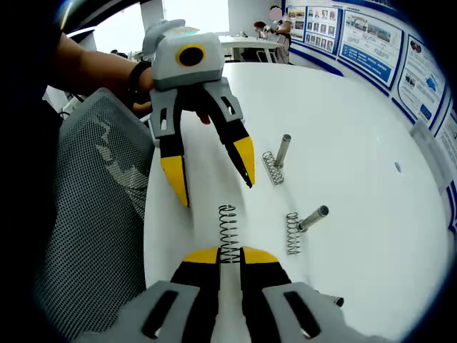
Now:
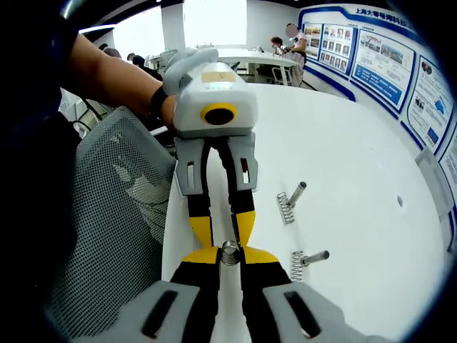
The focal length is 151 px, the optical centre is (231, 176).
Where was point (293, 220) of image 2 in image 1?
[283, 180]
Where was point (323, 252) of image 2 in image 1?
[320, 208]
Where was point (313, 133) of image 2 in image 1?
[297, 101]
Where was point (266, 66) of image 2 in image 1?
[250, 50]
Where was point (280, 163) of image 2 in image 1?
[265, 128]
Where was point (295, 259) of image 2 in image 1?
[290, 223]
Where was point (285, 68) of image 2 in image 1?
[270, 51]
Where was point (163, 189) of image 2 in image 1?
[145, 169]
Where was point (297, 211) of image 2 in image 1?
[285, 171]
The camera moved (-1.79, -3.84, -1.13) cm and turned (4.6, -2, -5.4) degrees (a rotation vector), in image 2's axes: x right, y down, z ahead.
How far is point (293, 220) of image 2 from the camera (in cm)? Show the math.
Same point in image 1: (283, 180)
Lens distortion: too large to triangulate
Depth by eye ≈ 21.8 cm
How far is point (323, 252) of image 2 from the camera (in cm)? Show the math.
Same point in image 1: (320, 208)
Lens distortion: too large to triangulate
Depth by eye ≈ 13.4 cm
